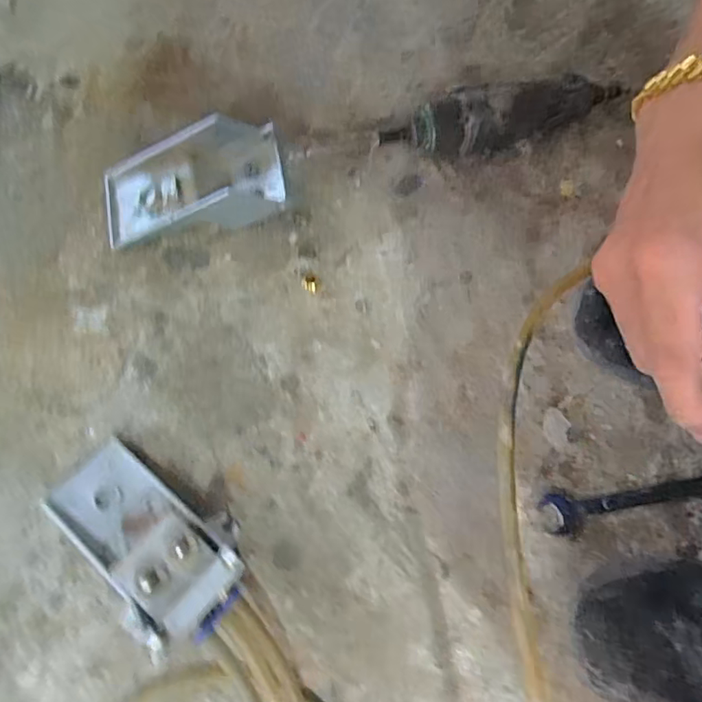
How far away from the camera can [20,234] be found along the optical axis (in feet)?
1.545

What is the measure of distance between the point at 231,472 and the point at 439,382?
182 mm

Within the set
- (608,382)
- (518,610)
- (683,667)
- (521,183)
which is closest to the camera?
(518,610)

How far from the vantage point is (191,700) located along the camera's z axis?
14.49 inches

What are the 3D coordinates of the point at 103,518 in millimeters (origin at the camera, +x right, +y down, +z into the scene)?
(-182, 123, 388)

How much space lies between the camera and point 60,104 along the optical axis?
1.659 feet

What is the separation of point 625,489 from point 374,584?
0.210m

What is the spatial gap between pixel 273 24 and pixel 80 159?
9.47 inches

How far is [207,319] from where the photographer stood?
1.474ft

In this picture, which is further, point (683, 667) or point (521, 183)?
point (521, 183)

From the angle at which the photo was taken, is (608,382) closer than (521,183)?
Yes

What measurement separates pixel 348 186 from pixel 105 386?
274 millimetres

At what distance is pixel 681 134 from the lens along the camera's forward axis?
0.737ft

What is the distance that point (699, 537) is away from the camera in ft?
1.338

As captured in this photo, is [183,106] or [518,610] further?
[183,106]

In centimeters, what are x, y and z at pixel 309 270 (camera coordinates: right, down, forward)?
(-3.6, -7.1, 46.2)

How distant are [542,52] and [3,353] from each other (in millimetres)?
579

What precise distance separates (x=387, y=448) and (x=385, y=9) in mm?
446

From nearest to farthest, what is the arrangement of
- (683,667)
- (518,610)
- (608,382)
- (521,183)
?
(518,610), (683,667), (608,382), (521,183)

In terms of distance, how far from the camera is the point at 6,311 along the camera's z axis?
45.2cm

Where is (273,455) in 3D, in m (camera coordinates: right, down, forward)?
(-0.061, 0.083, 0.420)

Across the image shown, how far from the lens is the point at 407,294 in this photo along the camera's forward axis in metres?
0.459

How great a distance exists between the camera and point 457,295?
0.459 meters
